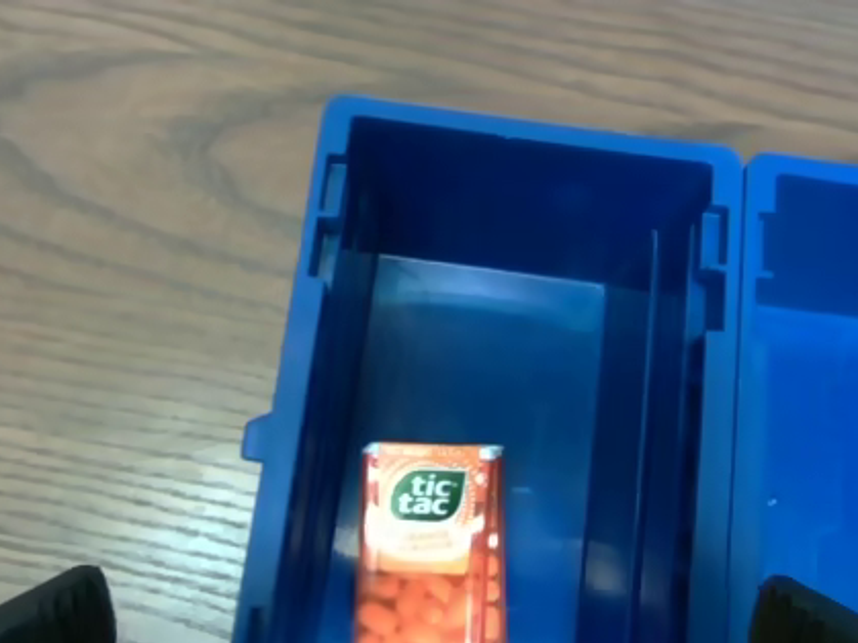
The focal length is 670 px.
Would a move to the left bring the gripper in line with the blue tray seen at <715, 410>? no
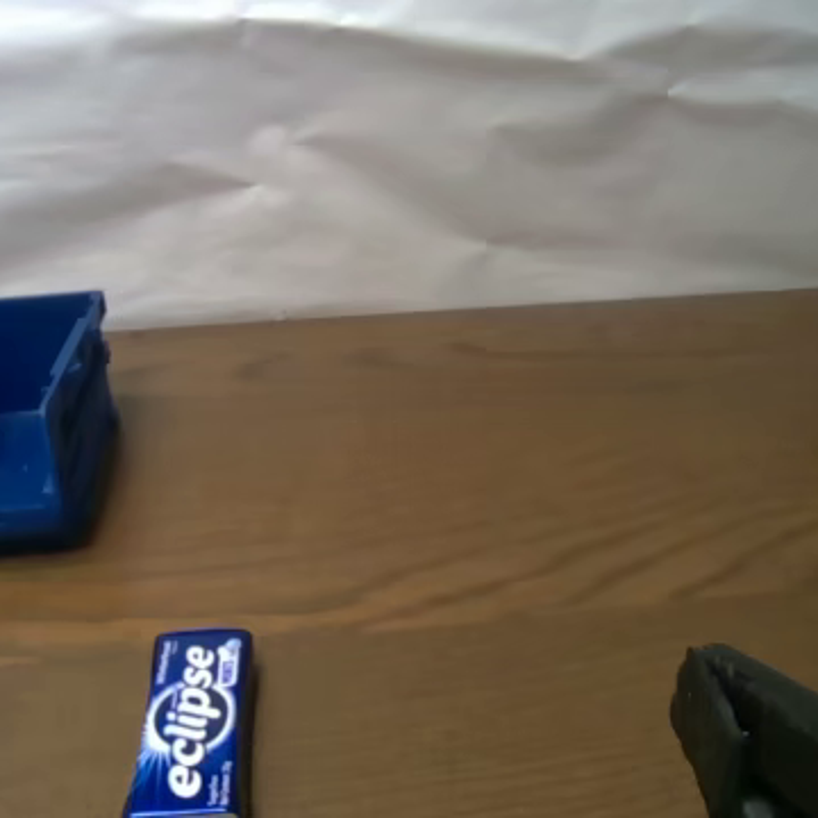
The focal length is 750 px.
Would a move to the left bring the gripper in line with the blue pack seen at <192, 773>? yes
